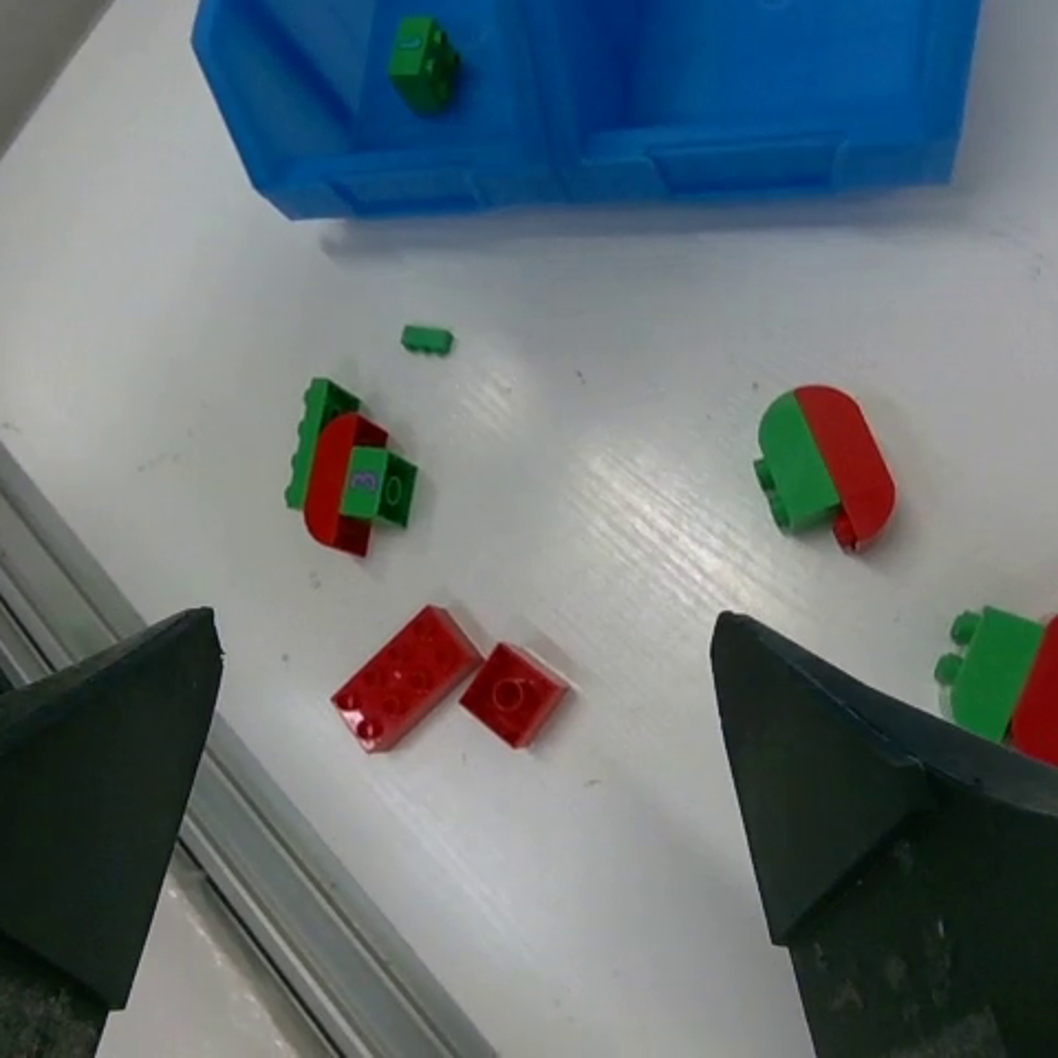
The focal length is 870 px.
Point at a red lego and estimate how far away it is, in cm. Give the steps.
Pixel: (428, 655)
Edge pixels: (353, 730), (458, 629)
Size in pixels = sqrt((458 - 353)^2 + (730 - 629)^2) = 146 px
Actual size: about 6.4 cm
Depth = focal length * actual size / size in pixels = 870 * 6.4 / 146 = 38.1 cm
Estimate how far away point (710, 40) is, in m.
0.40
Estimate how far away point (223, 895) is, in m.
0.42
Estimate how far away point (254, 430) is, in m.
0.45
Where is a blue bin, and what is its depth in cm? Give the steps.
Pixel: (591, 100)
Edge pixels: (221, 109), (962, 109)
Size in pixels = 962 - 221 = 741 px
Actual size: about 30.1 cm
Depth = focal length * actual size / size in pixels = 870 * 30.1 / 741 = 35.3 cm
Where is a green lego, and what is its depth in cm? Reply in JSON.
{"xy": [424, 60], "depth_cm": 41.9}
